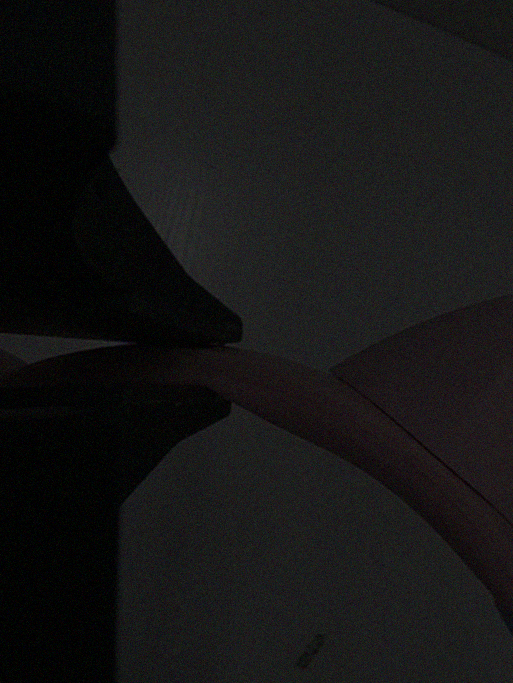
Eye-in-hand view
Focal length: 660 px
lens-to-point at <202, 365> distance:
125 millimetres
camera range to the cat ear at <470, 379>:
118 millimetres
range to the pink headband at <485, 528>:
109 millimetres
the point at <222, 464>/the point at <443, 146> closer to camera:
the point at <222, 464>
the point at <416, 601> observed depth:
518 millimetres
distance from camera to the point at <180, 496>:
485 millimetres
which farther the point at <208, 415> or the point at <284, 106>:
the point at <284, 106>
